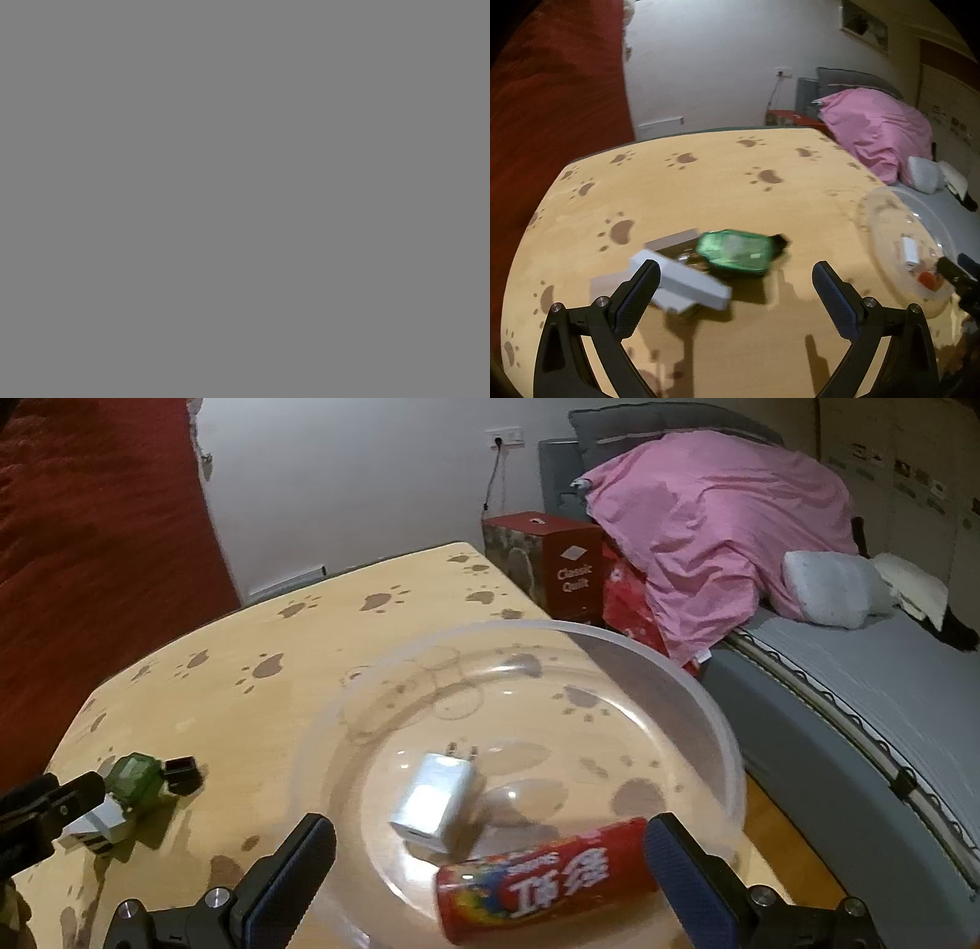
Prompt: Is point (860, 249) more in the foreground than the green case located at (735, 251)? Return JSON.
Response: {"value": false}

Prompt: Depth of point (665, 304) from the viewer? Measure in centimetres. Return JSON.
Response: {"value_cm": 13.1}

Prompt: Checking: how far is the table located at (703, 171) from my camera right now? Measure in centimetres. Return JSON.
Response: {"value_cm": 32.3}

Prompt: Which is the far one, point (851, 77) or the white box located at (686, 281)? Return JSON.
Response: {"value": "point (851, 77)"}

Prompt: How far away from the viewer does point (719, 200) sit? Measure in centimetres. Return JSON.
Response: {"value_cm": 27.1}

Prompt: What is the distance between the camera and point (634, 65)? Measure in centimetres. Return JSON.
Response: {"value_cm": 103.1}

